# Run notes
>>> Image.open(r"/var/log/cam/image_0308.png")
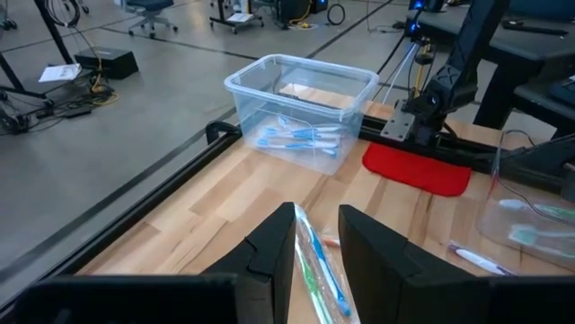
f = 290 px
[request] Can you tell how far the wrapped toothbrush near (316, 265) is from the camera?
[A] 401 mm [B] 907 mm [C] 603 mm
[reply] [A] 401 mm
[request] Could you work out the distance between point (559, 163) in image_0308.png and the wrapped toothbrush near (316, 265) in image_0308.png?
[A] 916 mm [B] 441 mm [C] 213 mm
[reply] [B] 441 mm
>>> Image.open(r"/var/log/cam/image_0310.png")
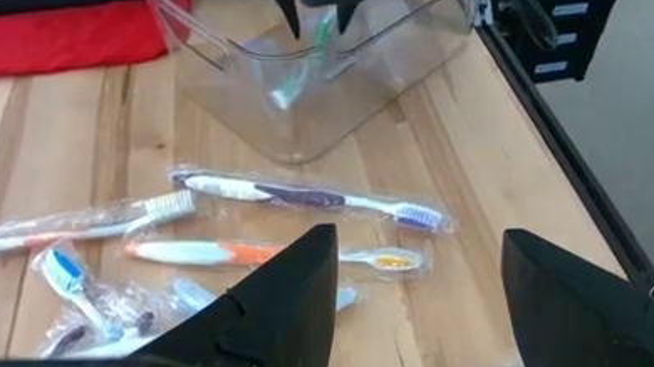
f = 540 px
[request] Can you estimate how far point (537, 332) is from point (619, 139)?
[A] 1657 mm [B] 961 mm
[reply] [A] 1657 mm
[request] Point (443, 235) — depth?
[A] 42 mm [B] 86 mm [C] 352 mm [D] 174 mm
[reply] [C] 352 mm
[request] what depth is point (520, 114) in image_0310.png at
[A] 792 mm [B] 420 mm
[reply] [B] 420 mm
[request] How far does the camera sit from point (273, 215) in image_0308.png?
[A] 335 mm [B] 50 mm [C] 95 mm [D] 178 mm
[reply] [C] 95 mm
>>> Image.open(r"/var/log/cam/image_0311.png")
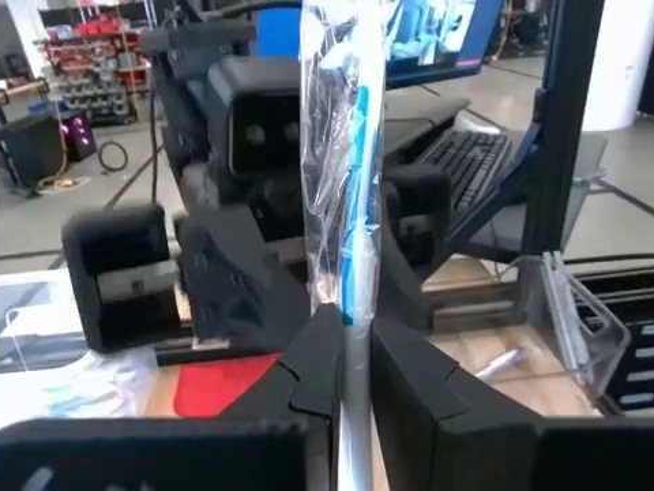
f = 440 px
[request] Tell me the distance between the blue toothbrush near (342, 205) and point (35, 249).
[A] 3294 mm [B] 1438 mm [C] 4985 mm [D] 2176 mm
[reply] [A] 3294 mm
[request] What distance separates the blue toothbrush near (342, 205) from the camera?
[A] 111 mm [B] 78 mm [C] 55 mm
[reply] [A] 111 mm
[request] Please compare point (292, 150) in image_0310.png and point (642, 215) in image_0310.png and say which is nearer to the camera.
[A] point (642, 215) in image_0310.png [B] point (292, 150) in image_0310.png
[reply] [B] point (292, 150) in image_0310.png
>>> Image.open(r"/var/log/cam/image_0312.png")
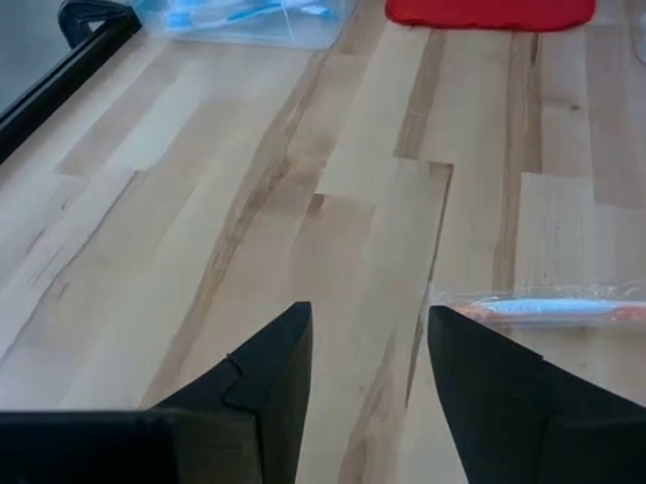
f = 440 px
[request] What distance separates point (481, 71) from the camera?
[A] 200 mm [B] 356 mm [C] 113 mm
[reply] [B] 356 mm
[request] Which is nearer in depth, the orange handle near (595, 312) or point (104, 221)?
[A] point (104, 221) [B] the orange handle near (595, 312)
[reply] [B] the orange handle near (595, 312)
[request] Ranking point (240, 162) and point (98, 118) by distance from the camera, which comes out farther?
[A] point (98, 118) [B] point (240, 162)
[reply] [A] point (98, 118)
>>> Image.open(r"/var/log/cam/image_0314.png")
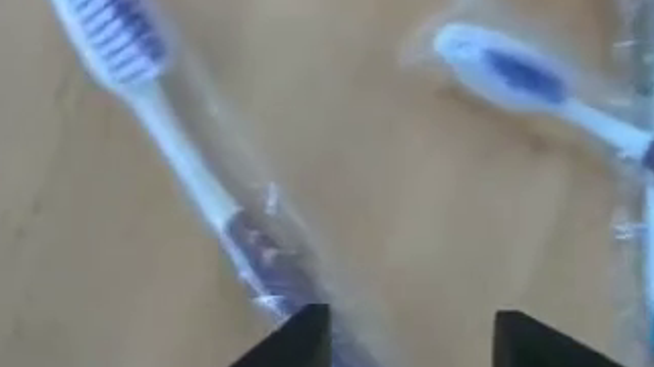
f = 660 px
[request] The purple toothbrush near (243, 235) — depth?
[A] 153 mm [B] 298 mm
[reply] [A] 153 mm
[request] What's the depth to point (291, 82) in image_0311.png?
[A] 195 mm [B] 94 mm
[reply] [A] 195 mm
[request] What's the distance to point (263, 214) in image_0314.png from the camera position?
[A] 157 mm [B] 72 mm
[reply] [A] 157 mm
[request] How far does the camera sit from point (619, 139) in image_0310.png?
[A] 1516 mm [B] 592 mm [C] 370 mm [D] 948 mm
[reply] [A] 1516 mm
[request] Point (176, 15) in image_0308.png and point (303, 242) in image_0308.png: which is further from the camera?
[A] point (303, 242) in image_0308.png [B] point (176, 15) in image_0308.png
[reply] [B] point (176, 15) in image_0308.png
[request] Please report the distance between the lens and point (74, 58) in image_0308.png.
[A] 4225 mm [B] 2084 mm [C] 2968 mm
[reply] [C] 2968 mm
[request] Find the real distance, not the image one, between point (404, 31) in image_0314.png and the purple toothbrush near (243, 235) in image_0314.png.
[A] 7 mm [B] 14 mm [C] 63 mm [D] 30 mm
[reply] [C] 63 mm
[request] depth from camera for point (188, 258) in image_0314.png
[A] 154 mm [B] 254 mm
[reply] [A] 154 mm
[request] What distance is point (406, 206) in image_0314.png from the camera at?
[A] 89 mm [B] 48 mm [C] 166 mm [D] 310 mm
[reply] [C] 166 mm
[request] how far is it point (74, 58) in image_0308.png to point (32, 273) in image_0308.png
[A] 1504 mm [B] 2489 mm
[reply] [B] 2489 mm
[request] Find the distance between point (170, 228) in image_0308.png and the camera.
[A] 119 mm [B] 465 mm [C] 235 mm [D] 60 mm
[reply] [B] 465 mm
